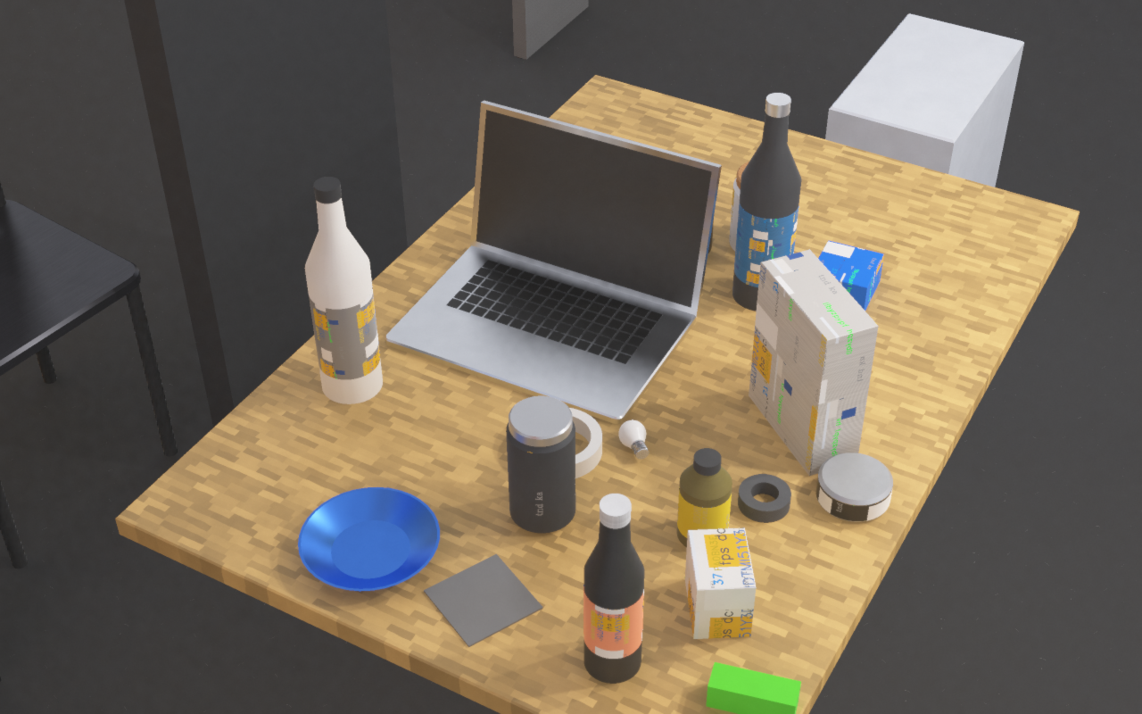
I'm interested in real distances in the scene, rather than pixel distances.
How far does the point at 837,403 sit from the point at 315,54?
147.3 cm

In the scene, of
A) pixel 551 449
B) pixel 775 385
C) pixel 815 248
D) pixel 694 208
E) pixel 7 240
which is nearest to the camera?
pixel 551 449

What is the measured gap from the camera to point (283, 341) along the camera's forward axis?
3.087m

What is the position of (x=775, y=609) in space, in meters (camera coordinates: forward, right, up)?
(1.686, 0.220, -0.271)

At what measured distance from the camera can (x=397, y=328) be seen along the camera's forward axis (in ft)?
6.672

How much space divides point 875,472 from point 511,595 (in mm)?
442

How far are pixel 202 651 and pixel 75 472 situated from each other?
22.54 inches

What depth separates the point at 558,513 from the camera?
1.751 meters

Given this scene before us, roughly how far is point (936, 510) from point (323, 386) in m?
1.546

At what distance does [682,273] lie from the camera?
2.035 meters

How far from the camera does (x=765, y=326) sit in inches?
72.75

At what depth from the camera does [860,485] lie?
1779mm

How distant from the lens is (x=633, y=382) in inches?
76.80

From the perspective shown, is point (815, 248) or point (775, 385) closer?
point (775, 385)

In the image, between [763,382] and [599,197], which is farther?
[599,197]

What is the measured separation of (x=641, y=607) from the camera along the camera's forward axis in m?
1.560

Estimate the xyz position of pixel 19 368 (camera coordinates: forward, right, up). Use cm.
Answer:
(341.8, -120.2, -2.4)
